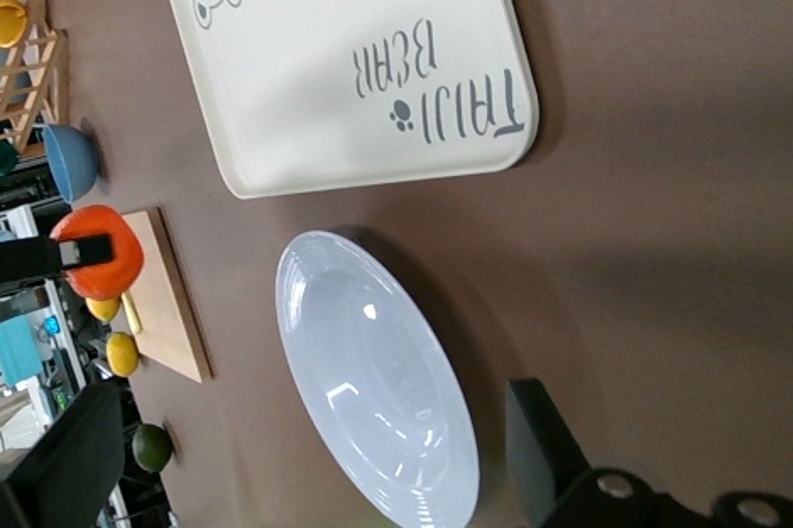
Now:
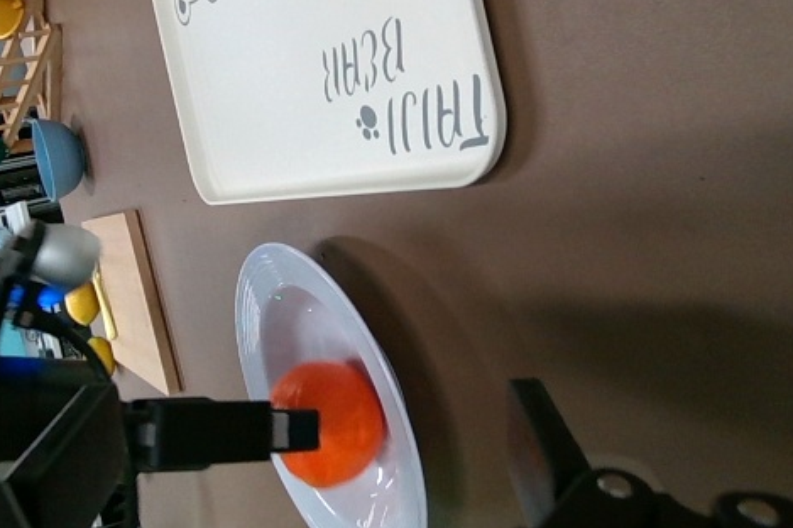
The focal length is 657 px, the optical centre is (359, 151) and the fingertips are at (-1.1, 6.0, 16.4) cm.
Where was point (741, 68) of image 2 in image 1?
[752, 57]
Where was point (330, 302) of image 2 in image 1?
[373, 281]
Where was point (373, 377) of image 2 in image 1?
[419, 346]
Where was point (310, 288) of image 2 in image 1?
[352, 270]
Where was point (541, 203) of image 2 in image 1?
[574, 182]
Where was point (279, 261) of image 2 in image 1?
[321, 247]
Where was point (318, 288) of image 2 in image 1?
[361, 270]
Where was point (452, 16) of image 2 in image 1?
[483, 16]
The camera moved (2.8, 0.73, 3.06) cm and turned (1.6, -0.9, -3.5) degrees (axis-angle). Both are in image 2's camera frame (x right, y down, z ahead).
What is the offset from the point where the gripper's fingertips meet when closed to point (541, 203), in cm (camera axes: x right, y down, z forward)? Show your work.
Same point in image 1: (574, 182)
Lens distortion: small
Without the rotation = (574, 182) rotated by (-1.6, 0.9, 3.5) degrees = (583, 214)
Shift in x = 583 - 541 = 42 px
Pixels from centre = 583 - 359 = 224 px
Depth = (focal length * move right - pixels from centre * move ahead) / shift = (657 * 2.8 - 224 * 3.06) / 42 = (1839.6 - 685.44) / 42 = 1154.16 / 42 = 27.5 cm
Right of the camera = (x - centre x) * depth / focal length = (541 - 359) * 27.5 / 657 = 7.6 cm
Down from the camera = (y - centre y) * depth / focal length = (203 - 151) * 27.5 / 657 = 2.2 cm
Offset = (right, down, depth) - fingertips = (7.6, 2.2, 27.5) - (-1.1, 6.0, 16.4) = (8.7, -3.8, 11.1) cm
Between the fingers? no
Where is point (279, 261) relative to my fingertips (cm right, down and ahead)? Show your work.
Same point in image 1: (321, 247)
Lens distortion: small
Without the rotation = (321, 247) rotated by (-1.6, 0.9, 3.5) degrees = (325, 264)
Shift in x = 325 - 279 = 46 px
Pixels from centre = 325 - 359 = -34 px
Depth = (focal length * move right - pixels from centre * move ahead) / shift = (657 * 2.8 - (-34) * 3.06) / 46 = (1839.6 - (-104.04)) / 46 = 1943.64 / 46 = 42.3 cm
Right of the camera = (x - centre x) * depth / focal length = (279 - 359) * 42.3 / 657 = -5.2 cm
Down from the camera = (y - centre y) * depth / focal length = (261 - 151) * 42.3 / 657 = 7.1 cm
Offset = (right, down, depth) - fingertips = (-5.2, 7.1, 42.3) - (-1.1, 6.0, 16.4) = (-4.1, 1.1, 25.9) cm
Between the fingers? no
